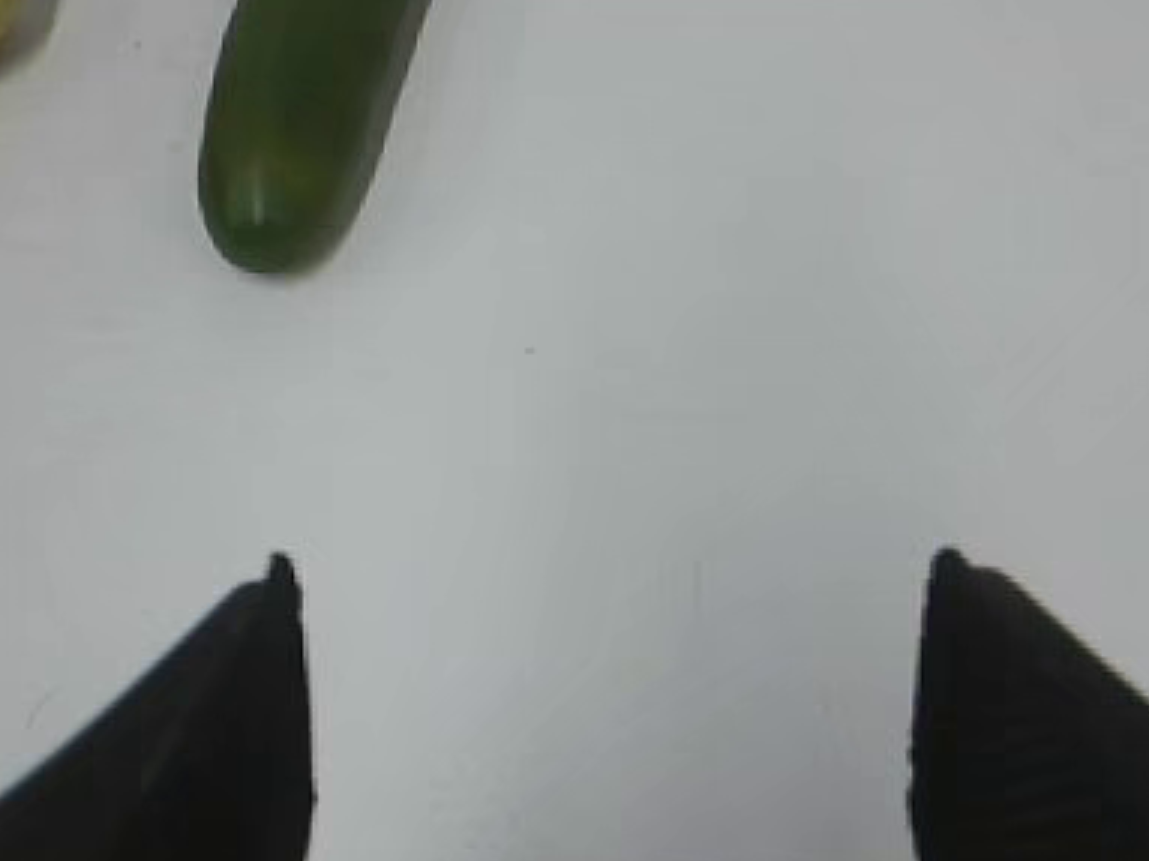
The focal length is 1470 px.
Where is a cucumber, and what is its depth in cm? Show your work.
Position in the image: (325, 25)
Endpoints: (233, 15), (402, 68)
Size in pixels = sqrt((402 - 233)^2 + (68 - 15)^2) = 177 px
Real size: about 4.8 cm
Distance = focal length * real size / size in pixels = 1470 * 4.8 / 177 = 39.9 cm
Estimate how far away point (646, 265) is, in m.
0.424
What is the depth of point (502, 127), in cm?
44.8
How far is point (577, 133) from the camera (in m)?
0.448
